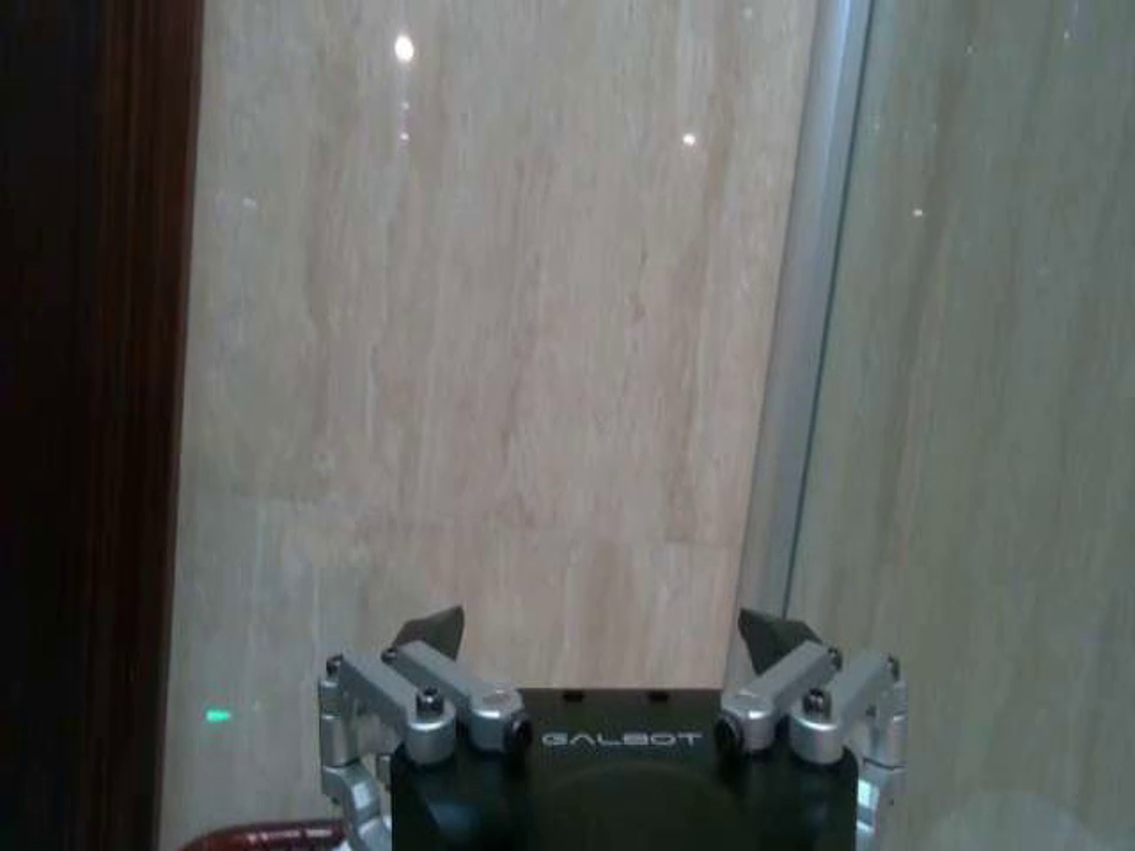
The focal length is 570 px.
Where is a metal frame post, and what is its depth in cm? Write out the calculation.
Location: (798, 355)
Edges: (777, 301), (830, 308)
Apparent span = sqrt((830 - 777)^2 + (308 - 301)^2) = 53 px
Physical span: about 4.9 cm
Distance from the camera = focal length * physical span / apparent span = 570 * 4.9 / 53 = 52.7 cm
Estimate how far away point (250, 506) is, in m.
0.461
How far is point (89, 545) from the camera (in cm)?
41.3
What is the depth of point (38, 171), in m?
0.385
